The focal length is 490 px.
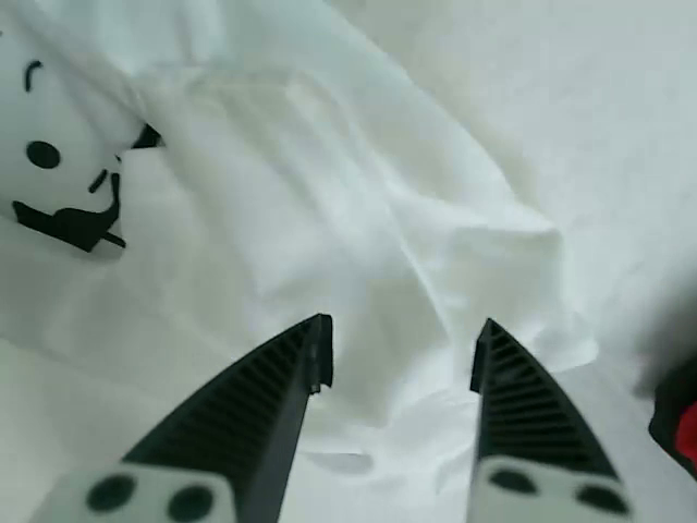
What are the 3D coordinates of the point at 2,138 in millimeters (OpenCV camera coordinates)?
(-118, -41, 161)

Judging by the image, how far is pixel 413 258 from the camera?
0.172 metres

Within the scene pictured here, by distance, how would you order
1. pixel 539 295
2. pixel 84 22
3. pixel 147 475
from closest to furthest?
1. pixel 147 475
2. pixel 84 22
3. pixel 539 295

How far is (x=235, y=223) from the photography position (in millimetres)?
167

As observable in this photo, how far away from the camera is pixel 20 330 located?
185 millimetres

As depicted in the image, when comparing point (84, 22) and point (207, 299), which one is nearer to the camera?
point (84, 22)

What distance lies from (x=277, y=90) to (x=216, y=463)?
11.4cm

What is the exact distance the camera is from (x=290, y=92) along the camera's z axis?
0.509 feet

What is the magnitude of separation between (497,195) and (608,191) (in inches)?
1.50

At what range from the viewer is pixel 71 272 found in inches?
6.93

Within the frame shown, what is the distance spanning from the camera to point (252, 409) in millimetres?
96

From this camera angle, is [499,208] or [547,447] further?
[499,208]

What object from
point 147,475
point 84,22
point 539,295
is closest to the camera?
point 147,475

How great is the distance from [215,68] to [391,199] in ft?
0.230

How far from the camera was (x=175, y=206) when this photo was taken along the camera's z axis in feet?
0.548

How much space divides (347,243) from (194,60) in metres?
0.076

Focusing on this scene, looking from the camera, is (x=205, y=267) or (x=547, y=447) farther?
(x=205, y=267)

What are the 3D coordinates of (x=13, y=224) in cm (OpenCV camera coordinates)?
(-12.0, -1.3, 17.0)

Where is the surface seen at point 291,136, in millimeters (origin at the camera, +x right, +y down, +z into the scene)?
(-22, -40, 158)

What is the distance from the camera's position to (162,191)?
16.5cm

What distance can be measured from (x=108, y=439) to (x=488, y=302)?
6.39 inches

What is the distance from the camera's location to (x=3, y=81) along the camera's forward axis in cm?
15.6

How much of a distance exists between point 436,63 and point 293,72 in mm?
45
